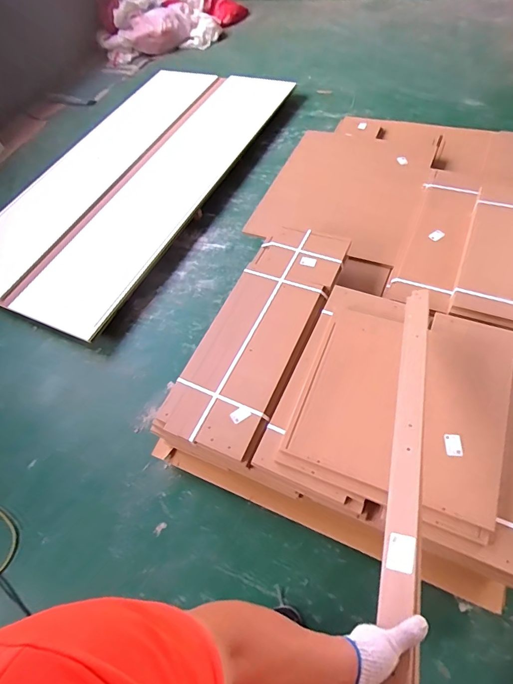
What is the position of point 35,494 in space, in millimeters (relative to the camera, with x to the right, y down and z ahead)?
(-888, 610, 1584)

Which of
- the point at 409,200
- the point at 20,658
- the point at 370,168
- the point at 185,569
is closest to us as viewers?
the point at 20,658

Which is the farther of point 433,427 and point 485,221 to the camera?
point 485,221

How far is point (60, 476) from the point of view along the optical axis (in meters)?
1.603

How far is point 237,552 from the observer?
139.0cm

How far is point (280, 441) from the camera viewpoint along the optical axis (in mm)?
1254

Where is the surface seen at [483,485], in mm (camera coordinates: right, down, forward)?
(629, 397, 1095)

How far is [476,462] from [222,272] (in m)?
1.436

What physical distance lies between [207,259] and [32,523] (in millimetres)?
1428

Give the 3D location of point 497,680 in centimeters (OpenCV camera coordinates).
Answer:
(67.9, 95.5, 111.4)

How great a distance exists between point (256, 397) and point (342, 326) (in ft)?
1.323

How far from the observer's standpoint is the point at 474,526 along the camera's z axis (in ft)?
3.468

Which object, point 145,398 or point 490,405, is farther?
point 145,398

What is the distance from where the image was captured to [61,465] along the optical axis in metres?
1.630

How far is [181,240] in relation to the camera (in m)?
2.177

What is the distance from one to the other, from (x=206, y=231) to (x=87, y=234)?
647 millimetres

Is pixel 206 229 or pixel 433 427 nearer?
pixel 433 427

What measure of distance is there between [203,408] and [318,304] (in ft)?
1.962

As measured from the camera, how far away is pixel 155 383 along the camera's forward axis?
1.767 m

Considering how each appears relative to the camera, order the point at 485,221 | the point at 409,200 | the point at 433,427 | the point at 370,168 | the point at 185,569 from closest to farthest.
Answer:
the point at 433,427 → the point at 185,569 → the point at 485,221 → the point at 409,200 → the point at 370,168

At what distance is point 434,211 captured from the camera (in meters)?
1.850

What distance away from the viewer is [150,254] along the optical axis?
2025mm

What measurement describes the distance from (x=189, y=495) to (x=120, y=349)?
0.779 metres
